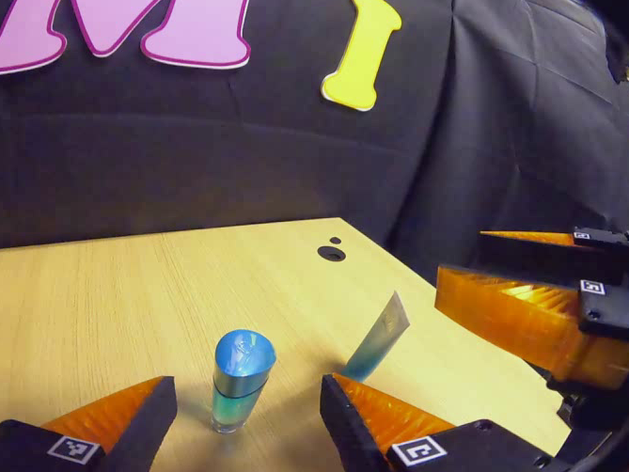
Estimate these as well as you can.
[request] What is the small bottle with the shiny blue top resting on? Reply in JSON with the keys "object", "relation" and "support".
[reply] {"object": "blue-topped bottle", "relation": "on", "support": "wooden table"}
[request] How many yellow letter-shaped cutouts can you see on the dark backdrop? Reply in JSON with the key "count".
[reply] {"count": 1}
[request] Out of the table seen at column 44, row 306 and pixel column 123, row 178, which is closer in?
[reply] table seen at column 44, row 306
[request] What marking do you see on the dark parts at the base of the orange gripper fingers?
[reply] They carry small square black-and-white markers that look like printed tags.
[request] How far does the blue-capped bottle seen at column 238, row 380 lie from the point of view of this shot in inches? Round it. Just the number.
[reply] 6
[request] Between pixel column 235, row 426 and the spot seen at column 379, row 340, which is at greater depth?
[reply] spot seen at column 379, row 340
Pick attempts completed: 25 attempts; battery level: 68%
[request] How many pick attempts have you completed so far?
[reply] I have completed 25 pick attempts so far.
